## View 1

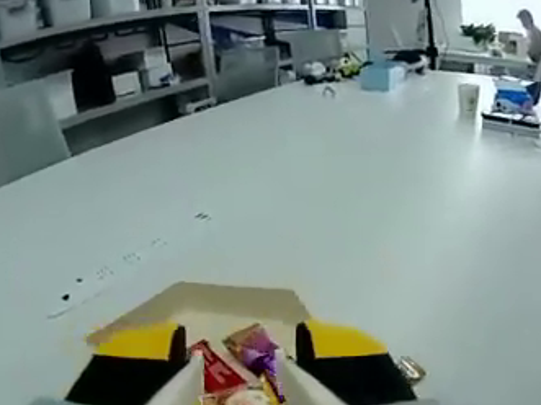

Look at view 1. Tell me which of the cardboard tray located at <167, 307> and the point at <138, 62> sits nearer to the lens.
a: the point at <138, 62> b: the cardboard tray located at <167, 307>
b
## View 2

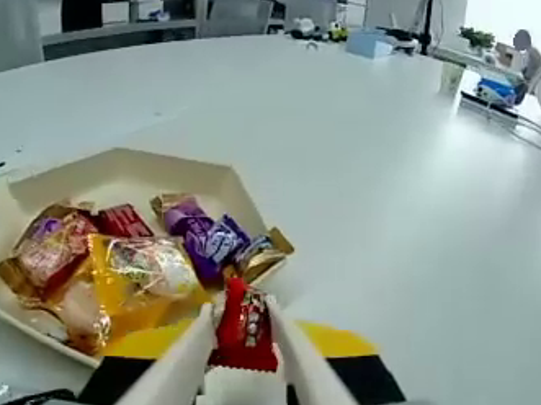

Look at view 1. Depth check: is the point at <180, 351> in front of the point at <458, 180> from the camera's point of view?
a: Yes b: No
a
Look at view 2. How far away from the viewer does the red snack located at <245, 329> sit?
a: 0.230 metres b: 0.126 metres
b
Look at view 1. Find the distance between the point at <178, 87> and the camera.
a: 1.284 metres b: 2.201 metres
b
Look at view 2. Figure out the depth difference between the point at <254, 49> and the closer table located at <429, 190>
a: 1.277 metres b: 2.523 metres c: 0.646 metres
c
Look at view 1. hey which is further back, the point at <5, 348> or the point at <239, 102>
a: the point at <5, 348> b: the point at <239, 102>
b
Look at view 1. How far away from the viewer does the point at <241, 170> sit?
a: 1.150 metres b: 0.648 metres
b
